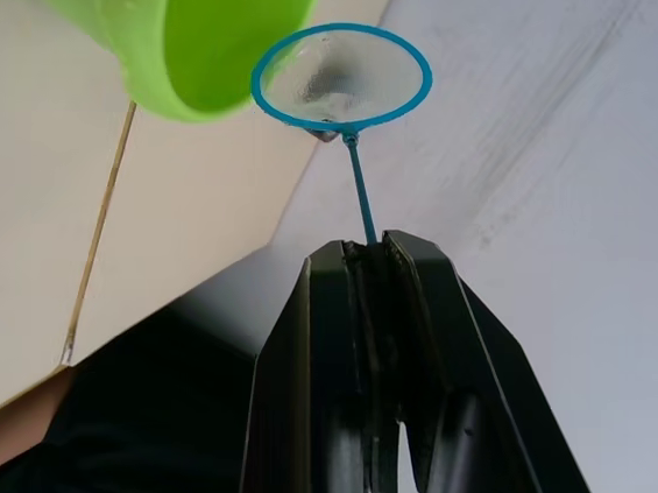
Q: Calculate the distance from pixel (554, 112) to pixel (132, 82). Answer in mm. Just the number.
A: 530
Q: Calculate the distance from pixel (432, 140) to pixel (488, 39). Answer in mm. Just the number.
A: 140
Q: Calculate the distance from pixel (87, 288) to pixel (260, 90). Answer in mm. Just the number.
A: 269
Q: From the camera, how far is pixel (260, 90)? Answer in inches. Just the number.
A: 7.4
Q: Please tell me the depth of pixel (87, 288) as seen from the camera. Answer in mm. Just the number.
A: 372
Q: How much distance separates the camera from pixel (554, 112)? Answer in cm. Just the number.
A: 55.7
